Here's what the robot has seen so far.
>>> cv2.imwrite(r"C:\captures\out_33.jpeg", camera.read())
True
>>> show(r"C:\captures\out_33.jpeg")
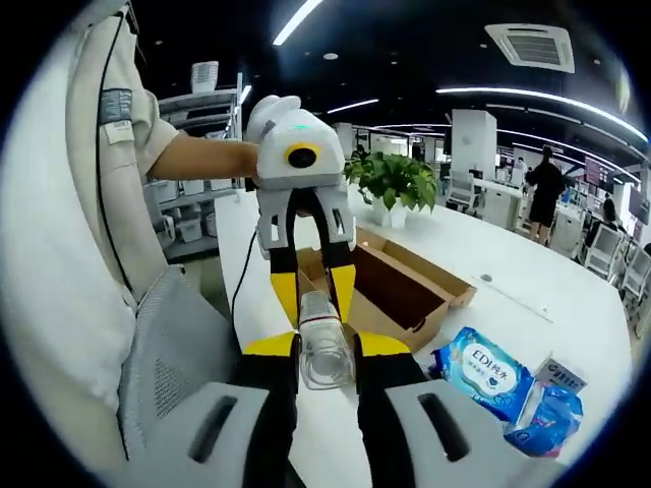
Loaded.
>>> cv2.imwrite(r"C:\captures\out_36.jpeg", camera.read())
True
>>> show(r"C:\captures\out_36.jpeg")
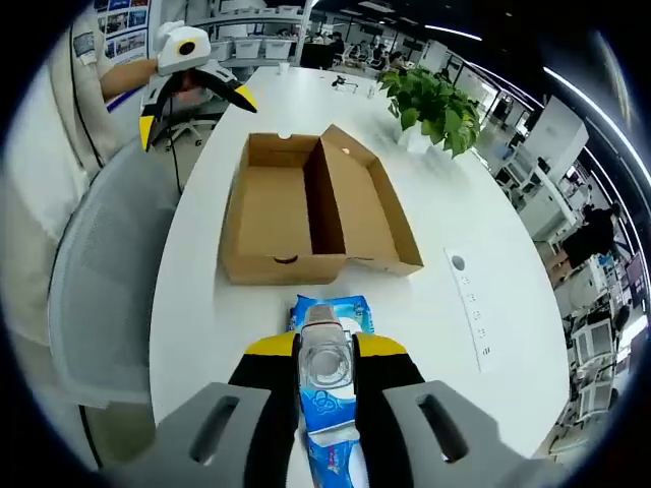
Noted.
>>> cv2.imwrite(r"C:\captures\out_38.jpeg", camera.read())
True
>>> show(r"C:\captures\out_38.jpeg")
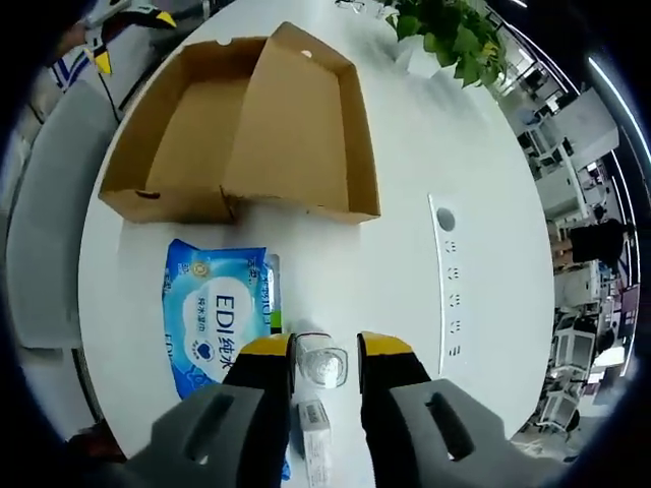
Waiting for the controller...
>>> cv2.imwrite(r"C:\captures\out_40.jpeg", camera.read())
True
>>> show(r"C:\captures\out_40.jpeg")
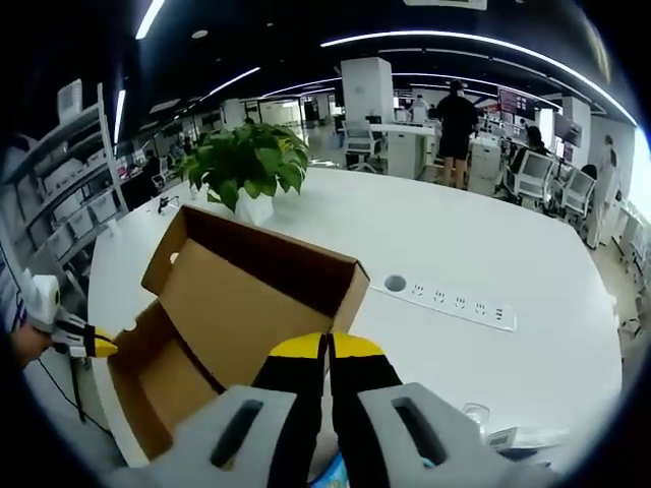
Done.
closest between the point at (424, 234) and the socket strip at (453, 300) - The socket strip at (453, 300).
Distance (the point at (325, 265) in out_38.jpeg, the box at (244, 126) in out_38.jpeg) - 7 inches.
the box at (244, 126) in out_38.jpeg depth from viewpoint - 7 inches.
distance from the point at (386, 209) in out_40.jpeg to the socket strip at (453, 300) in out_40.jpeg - 14 inches.
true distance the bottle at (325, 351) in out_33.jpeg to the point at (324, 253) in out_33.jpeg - 4 inches.
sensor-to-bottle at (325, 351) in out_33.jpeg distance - 4 inches.
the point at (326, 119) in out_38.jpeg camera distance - 10 inches.
